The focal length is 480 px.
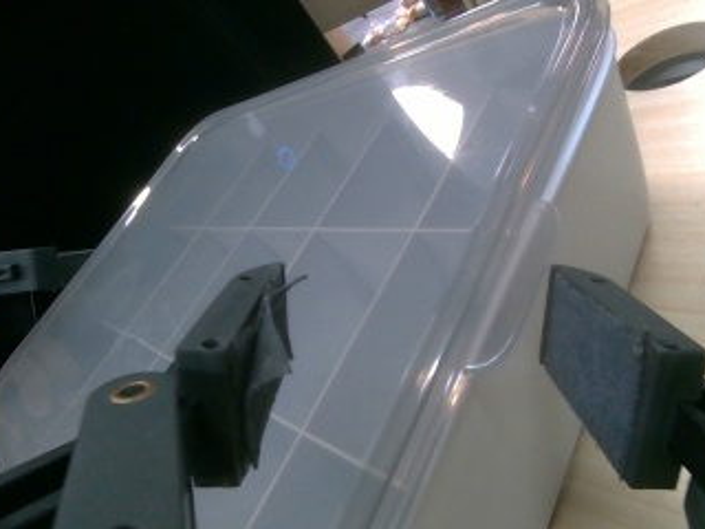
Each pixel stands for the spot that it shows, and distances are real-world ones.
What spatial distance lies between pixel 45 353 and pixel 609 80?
0.32 m

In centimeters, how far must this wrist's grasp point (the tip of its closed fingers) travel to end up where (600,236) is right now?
7.1

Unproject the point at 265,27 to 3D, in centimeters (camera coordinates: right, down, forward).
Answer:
(-21.4, -58.7, 119.0)

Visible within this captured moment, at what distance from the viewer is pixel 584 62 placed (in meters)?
0.13

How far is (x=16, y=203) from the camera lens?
1.06 m

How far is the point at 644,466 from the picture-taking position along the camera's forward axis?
0.07m

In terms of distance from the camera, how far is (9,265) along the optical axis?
0.29m

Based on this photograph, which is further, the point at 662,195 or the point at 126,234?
the point at 126,234

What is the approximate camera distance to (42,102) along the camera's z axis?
3.484 feet

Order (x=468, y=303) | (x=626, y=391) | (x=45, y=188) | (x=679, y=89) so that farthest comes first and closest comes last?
(x=45, y=188), (x=679, y=89), (x=468, y=303), (x=626, y=391)

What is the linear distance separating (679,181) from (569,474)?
0.13 meters

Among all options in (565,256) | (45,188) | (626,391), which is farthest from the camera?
(45,188)

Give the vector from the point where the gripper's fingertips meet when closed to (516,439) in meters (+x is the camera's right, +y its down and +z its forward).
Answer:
(0.028, 0.038, 0.007)

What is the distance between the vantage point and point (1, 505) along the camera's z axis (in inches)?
2.54

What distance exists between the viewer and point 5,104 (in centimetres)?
103.6

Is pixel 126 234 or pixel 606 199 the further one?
pixel 126 234

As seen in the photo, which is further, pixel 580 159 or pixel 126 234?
pixel 126 234

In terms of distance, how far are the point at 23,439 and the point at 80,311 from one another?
86mm

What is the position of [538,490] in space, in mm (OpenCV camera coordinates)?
(54, 65, 135)

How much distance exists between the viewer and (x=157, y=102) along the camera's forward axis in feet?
3.77

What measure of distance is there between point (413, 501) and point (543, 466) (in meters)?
0.06

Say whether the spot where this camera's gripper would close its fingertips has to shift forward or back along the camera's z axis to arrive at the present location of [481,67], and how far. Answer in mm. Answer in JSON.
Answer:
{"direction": "forward", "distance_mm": 85}

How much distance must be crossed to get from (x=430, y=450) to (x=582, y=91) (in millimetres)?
103

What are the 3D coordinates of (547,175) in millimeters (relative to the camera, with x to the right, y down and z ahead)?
(49, -22, 117)

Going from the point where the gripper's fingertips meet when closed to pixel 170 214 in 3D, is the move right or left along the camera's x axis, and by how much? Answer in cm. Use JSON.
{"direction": "left", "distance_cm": 13.4}

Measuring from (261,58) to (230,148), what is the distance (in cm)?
97.2

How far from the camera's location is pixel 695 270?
0.17 m
